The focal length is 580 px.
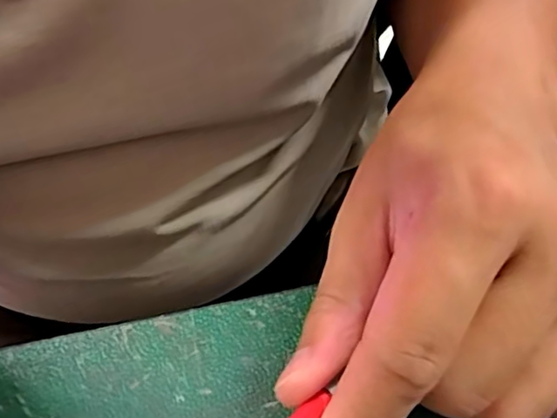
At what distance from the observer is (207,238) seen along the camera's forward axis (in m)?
0.319

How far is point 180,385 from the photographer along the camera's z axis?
0.597 feet

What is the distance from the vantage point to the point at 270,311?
0.632 ft

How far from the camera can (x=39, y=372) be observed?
18.9cm

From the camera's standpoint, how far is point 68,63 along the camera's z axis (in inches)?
8.89

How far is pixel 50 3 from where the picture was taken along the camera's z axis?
0.692ft

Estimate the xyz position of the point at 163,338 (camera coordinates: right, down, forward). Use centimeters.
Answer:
(-3.8, 4.4, 19.2)

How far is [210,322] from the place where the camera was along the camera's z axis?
193mm

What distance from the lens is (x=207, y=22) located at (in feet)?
0.743

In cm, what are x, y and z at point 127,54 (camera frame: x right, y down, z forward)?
(-5.3, -5.2, 22.8)

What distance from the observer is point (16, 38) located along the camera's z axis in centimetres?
21.5
